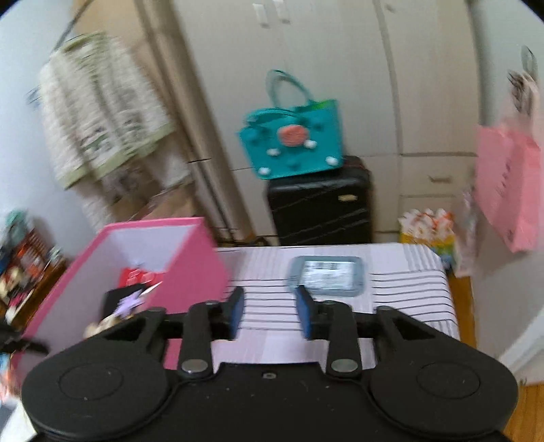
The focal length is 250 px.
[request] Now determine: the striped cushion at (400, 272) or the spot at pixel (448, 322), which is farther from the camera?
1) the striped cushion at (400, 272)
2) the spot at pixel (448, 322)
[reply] 1
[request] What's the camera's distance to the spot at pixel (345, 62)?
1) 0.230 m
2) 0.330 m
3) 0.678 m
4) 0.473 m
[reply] 3
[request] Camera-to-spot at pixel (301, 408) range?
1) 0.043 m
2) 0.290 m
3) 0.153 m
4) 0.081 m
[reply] 1
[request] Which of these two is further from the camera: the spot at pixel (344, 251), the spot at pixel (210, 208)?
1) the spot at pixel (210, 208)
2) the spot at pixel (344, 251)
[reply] 1
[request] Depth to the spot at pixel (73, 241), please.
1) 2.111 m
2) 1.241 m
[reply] 2
